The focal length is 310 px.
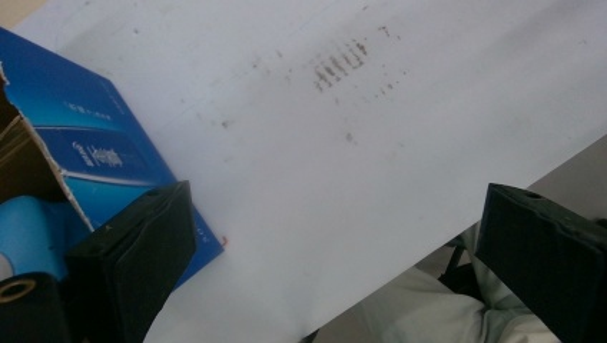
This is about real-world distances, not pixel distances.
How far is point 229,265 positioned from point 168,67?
243mm

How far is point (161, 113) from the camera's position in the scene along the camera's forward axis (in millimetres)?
363

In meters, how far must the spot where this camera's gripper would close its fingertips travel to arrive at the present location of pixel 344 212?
0.25

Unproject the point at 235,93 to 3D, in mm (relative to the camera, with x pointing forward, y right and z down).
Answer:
(361, -78, -90)

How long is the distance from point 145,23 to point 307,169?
259mm

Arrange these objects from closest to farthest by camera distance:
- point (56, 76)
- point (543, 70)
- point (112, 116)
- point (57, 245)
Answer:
point (57, 245) < point (56, 76) < point (112, 116) < point (543, 70)

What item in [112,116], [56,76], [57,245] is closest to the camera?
[57,245]

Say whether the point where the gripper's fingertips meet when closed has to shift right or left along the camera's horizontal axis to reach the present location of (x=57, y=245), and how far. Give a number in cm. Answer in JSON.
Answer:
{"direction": "left", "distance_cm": 17.9}

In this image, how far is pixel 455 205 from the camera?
352mm

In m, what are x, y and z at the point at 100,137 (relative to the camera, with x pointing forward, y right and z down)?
(0.272, -0.178, -0.029)

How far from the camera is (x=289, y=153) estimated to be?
1.174ft

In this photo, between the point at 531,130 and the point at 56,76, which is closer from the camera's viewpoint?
the point at 56,76

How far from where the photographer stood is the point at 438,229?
352 mm

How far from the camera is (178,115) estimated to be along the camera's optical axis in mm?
363

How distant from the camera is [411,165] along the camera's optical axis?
1.159 ft

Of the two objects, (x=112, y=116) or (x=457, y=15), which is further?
(x=457, y=15)

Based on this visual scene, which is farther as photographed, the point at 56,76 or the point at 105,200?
the point at 56,76

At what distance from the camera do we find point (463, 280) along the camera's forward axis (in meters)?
0.57

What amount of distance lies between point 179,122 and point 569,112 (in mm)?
446

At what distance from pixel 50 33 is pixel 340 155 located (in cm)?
37.4

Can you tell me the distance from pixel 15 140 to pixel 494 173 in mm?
443

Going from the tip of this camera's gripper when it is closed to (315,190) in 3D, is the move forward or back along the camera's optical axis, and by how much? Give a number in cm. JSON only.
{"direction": "forward", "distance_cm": 24.4}

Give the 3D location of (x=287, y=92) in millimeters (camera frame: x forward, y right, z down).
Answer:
(359, -18, -91)

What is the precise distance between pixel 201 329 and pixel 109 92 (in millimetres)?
291

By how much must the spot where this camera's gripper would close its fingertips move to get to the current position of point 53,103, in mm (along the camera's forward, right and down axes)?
(129, -206, -60)

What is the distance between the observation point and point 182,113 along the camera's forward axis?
362 millimetres

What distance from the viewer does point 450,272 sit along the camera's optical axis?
23.17 inches
